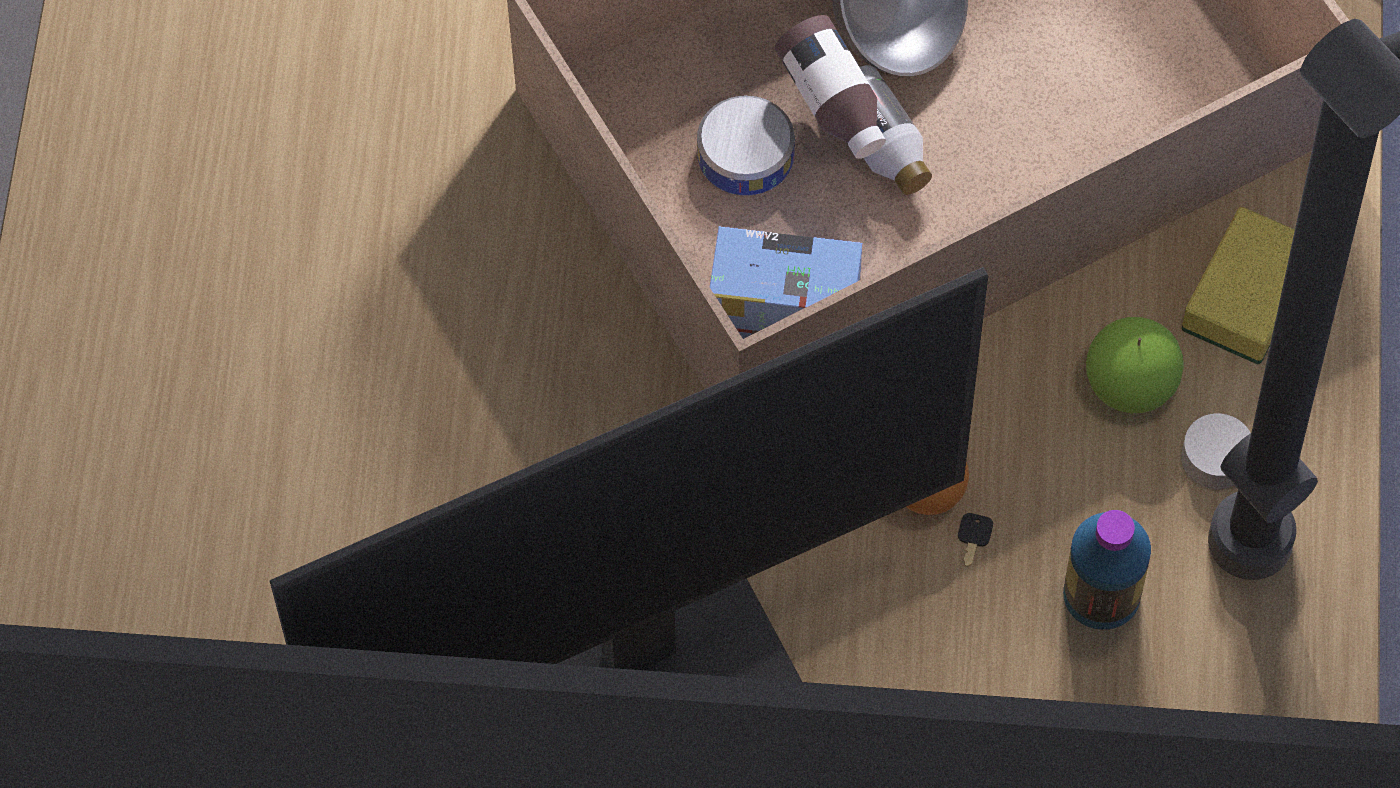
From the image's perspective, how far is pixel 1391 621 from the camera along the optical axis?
391.9 cm

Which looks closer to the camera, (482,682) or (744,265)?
(482,682)

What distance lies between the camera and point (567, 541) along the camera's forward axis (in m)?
2.92

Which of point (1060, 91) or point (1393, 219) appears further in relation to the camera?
point (1393, 219)

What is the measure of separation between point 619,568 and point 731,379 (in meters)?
0.24

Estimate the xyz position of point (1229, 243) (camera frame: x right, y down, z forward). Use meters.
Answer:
(0.452, -0.128, 3.364)

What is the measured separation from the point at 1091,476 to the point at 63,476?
86.5 cm

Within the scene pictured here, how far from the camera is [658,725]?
108.84 inches

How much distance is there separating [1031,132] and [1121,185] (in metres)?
0.18

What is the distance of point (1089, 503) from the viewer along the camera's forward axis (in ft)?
10.82

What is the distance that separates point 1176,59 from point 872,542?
0.54 metres

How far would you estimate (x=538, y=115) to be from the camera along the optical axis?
3.45 m

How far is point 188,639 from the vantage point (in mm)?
2742

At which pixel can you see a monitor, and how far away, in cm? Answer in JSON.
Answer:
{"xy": [669, 512], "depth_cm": 295.7}

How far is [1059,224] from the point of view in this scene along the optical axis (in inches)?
129.84

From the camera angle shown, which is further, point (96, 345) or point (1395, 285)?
point (1395, 285)

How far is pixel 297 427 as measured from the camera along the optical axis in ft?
10.95

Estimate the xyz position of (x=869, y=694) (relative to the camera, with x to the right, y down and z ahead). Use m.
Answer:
(0.117, 0.207, 2.719)

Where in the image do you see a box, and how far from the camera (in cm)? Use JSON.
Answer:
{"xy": [777, 274], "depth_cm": 331.3}
